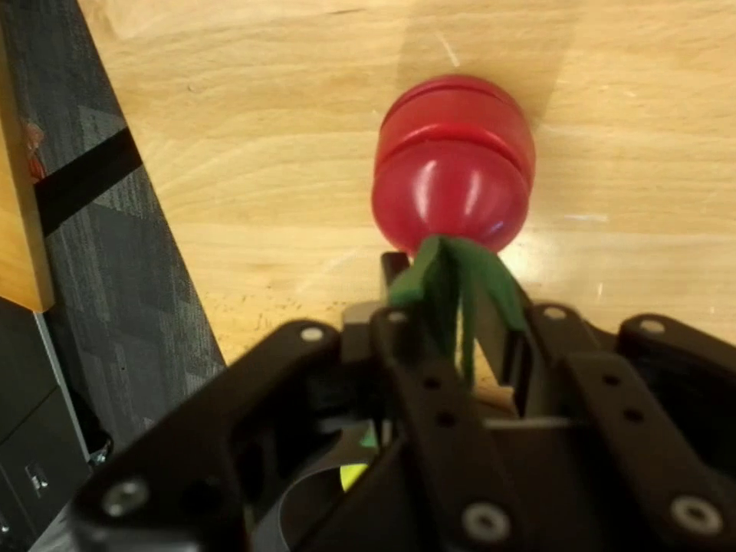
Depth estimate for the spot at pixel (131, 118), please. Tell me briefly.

9.6 inches from the camera.

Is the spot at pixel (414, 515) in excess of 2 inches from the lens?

Yes.

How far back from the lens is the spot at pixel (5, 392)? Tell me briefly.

It's roughly 65.4 inches from the lens.

